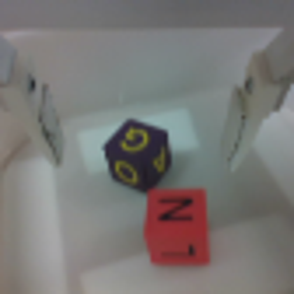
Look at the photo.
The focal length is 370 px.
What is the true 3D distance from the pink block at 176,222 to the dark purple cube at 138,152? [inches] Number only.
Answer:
2.2
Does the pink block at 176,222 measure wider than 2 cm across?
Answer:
yes
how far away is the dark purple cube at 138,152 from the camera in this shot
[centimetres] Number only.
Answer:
23.2
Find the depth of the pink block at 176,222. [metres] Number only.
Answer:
0.194
